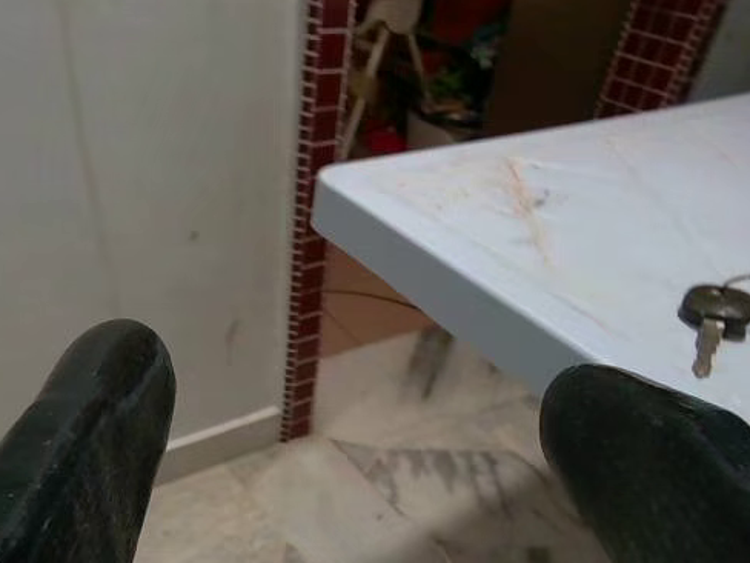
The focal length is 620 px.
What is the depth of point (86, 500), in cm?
6.7
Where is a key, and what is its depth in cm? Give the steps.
Position in the image: (720, 311)
Opposite edges: (684, 298), (728, 339)
Size in pixels = sqrt((728 - 684)**2 + (339 - 298)**2) = 60 px
Physical size ~ 3.0 cm
Depth = focal length * physical size / size in pixels = 620 * 3.0 / 60 = 31.0 cm
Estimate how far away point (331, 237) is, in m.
0.45
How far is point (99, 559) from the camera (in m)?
0.07
